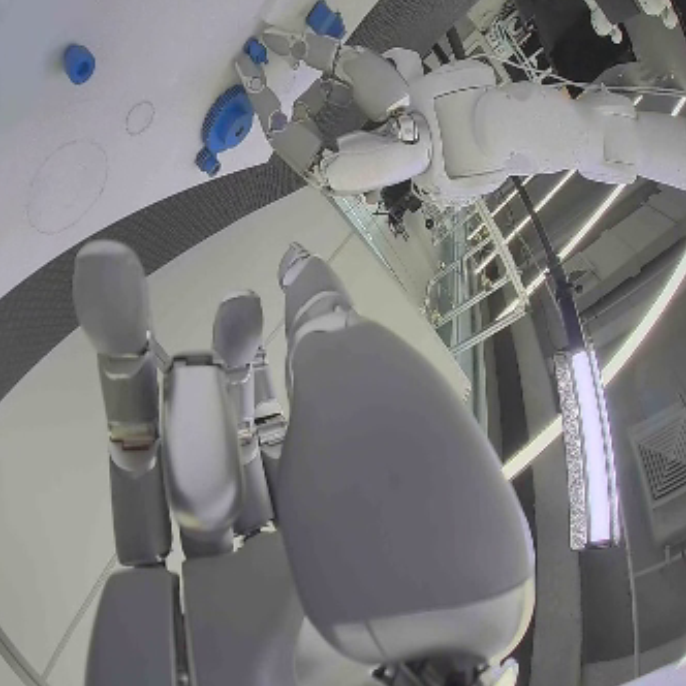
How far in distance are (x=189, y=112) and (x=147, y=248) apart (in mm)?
160

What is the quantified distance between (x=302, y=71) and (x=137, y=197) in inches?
8.43

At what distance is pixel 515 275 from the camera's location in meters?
1.129

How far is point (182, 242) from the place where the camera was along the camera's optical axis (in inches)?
14.20

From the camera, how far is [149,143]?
0.171m

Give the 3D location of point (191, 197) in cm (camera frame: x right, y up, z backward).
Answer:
(-18.3, 14.5, -29.1)

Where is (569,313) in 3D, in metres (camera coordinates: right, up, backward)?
(0.557, 0.064, -0.556)

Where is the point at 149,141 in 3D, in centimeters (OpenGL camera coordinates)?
(-15.2, 13.3, -16.9)

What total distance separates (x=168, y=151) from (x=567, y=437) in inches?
29.66

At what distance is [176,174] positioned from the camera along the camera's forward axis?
231 mm

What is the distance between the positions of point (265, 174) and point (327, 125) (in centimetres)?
15.3

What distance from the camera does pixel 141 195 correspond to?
0.671ft

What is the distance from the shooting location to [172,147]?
198 millimetres

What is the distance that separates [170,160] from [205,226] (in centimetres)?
19.4

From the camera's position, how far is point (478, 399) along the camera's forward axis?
6.840 feet

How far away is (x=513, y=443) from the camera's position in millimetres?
1878

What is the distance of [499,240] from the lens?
114.8 centimetres
